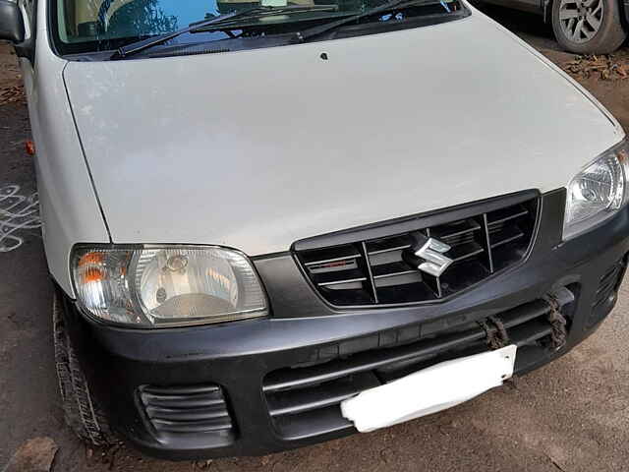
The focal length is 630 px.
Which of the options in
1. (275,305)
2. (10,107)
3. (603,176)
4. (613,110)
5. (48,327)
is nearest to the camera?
(275,305)

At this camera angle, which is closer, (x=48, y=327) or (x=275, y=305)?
(x=275, y=305)

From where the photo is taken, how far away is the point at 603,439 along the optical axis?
6.73ft

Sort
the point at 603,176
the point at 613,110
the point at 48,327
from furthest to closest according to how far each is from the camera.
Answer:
the point at 613,110 → the point at 48,327 → the point at 603,176

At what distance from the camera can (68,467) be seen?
2.03 meters

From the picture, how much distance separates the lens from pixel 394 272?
1608mm

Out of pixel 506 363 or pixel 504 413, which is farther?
pixel 504 413

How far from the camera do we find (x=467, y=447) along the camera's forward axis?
204cm

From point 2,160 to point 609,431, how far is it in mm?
4041

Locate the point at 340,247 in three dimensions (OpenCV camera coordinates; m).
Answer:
(0.06, 0.03, 1.56)

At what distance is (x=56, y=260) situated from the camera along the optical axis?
1.66 m

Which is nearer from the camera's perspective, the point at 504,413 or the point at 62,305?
the point at 62,305

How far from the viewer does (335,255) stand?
61.2 inches

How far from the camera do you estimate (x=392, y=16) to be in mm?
2457

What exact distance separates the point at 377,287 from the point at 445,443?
77 cm

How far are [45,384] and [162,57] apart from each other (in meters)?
1.31

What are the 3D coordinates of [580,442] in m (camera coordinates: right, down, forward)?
(0.86, 0.67, 2.04)

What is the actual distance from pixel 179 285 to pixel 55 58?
112 cm

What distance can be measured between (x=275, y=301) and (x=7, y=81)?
5.77 m

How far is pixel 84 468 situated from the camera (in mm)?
2020

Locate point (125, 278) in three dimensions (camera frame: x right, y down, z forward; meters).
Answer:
(-0.46, 0.10, 1.51)

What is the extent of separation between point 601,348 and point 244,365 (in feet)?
5.28

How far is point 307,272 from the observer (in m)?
1.51
